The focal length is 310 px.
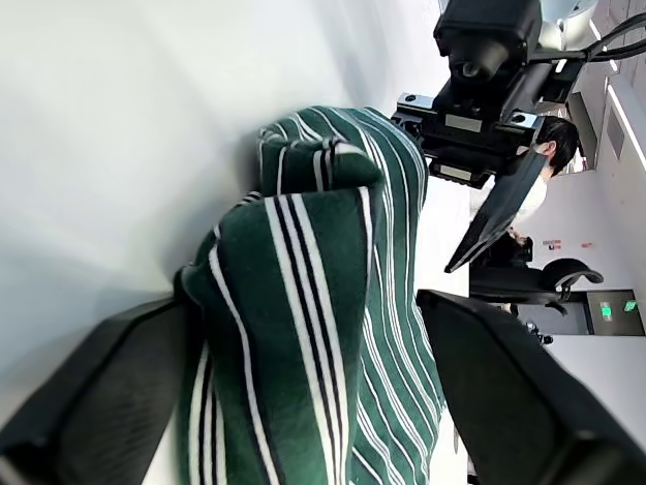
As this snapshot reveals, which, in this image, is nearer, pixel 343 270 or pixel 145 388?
pixel 145 388

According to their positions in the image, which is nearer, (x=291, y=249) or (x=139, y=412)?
(x=139, y=412)

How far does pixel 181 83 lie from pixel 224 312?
0.077 meters

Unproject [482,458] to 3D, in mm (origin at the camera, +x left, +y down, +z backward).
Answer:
(-35, 48, -67)

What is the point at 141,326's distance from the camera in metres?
0.067

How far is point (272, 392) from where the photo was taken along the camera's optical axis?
84mm

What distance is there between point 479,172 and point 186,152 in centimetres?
18.0

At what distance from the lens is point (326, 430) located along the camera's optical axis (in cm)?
8.5

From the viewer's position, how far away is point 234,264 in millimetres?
86

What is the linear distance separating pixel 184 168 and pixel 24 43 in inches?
1.79

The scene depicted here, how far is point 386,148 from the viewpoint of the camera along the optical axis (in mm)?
147

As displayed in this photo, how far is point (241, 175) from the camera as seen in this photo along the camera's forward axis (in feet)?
0.401

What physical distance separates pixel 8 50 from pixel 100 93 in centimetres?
2.0

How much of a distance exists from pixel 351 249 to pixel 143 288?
0.061 meters

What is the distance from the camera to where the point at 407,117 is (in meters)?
0.219

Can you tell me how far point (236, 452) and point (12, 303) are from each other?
6.7 centimetres

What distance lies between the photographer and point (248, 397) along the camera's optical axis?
84 millimetres

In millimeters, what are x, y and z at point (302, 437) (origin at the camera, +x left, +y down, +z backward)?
(6, 54, -84)

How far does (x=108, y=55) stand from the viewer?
91 millimetres

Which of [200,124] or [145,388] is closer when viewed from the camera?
[145,388]

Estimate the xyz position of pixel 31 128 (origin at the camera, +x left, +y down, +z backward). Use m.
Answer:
(0.069, -0.027, -0.075)
